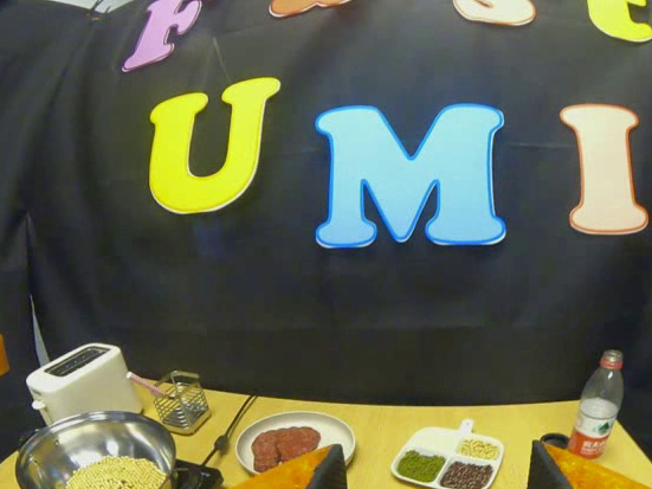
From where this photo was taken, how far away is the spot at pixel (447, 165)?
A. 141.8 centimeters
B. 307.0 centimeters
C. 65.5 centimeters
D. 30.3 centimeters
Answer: C
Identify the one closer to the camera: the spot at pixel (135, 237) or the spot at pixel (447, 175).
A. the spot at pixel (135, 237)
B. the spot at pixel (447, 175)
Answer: B
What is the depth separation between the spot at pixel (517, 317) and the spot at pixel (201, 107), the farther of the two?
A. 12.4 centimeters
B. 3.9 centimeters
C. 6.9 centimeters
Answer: A
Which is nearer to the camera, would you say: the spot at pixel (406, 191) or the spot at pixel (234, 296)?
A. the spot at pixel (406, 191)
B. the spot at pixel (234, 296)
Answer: A
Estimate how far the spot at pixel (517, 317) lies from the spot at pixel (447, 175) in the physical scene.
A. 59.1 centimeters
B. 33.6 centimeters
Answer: B
